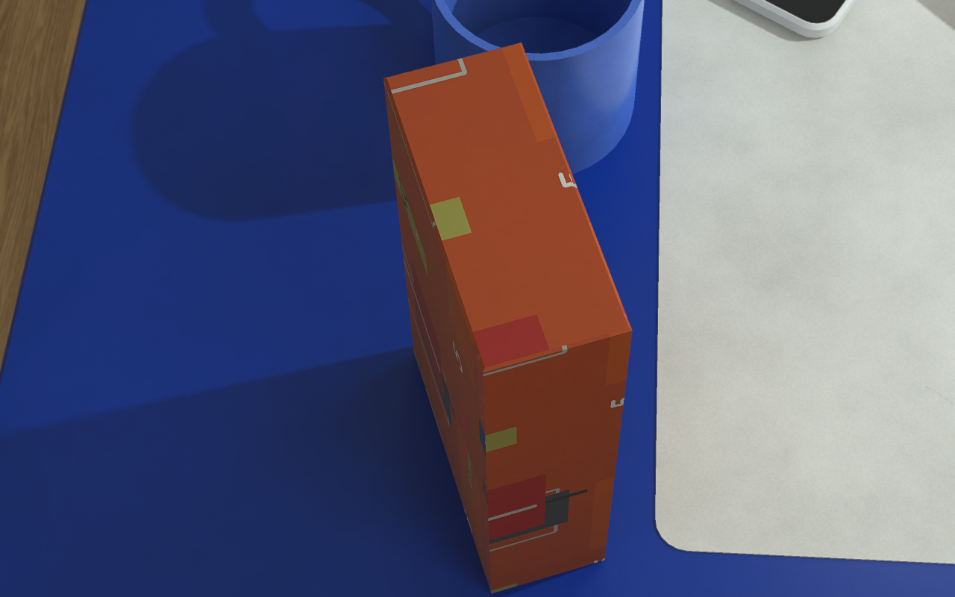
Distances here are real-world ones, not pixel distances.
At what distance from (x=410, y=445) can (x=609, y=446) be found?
124 mm

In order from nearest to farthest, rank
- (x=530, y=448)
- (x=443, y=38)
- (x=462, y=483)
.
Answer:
(x=530, y=448) < (x=462, y=483) < (x=443, y=38)

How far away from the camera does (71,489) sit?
0.633 meters

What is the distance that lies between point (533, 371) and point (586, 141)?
0.713 ft

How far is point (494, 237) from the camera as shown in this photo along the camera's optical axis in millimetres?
480

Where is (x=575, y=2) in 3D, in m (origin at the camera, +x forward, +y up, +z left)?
(0.704, 0.113, -0.037)

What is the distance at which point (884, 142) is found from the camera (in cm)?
69.2

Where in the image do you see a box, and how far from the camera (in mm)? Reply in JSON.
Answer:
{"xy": [509, 313], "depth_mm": 470}

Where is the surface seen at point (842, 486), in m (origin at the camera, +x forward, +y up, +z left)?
(0.627, -0.064, -0.124)

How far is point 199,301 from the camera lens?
66.6cm

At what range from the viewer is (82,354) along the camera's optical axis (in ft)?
2.156

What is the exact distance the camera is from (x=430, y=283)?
530 millimetres

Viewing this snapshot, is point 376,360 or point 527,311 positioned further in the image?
point 376,360

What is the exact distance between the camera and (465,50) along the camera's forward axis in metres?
0.632

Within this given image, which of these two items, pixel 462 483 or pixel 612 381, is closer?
pixel 612 381

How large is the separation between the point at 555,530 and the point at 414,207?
0.403ft

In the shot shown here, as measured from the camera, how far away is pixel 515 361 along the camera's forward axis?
46.4cm

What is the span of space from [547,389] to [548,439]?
0.033 metres
